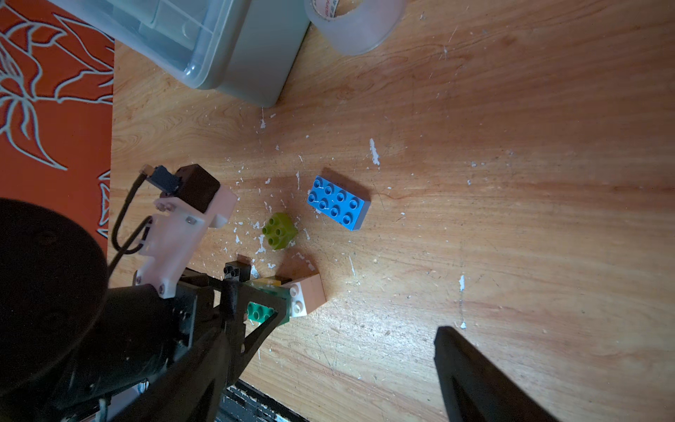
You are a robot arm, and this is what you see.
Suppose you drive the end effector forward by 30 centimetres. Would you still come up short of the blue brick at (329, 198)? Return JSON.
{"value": false}
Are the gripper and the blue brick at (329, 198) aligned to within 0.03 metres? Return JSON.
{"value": true}
